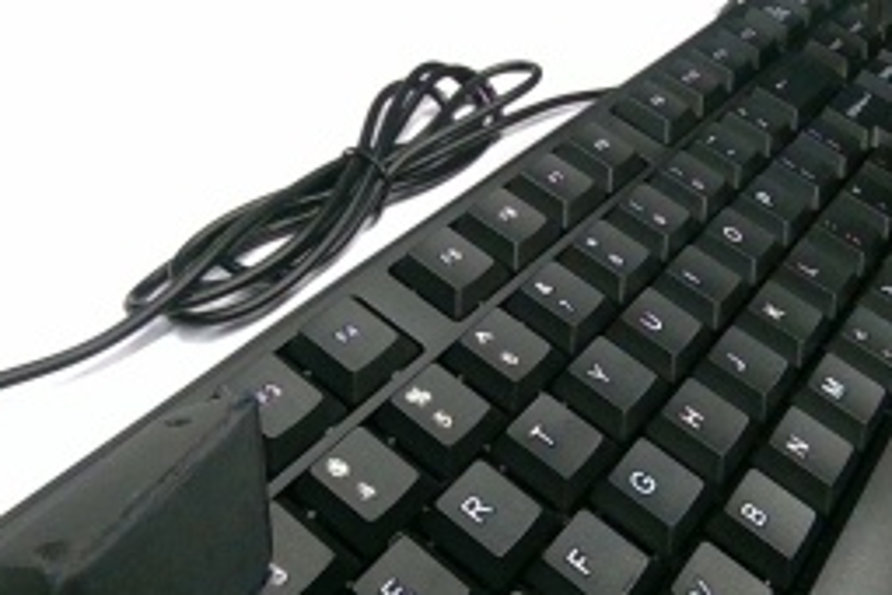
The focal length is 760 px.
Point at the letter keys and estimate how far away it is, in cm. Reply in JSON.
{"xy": [624, 400], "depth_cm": 14.2}
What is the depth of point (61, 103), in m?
0.198
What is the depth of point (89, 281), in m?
0.164
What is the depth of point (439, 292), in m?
0.152
